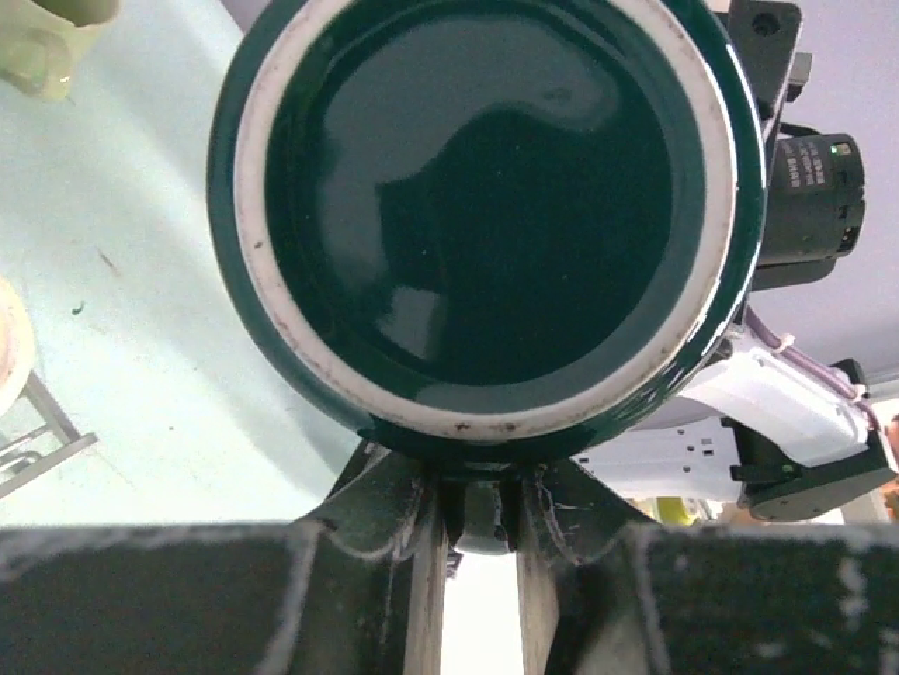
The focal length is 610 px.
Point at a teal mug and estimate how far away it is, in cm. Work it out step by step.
Position in the image: (485, 189)
Edges: (212, 232), (760, 232)
Size in the image = 760 − 212 = 548 px
Physical size ≈ 7.5 cm
Depth = focal length × physical size ÷ size in the image = 610 × 7.5 ÷ 548 = 8.3 cm
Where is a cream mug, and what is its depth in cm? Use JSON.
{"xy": [21, 38], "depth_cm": 39.1}
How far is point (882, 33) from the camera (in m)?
0.581
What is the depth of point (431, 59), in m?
0.080
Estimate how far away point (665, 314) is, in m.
0.082
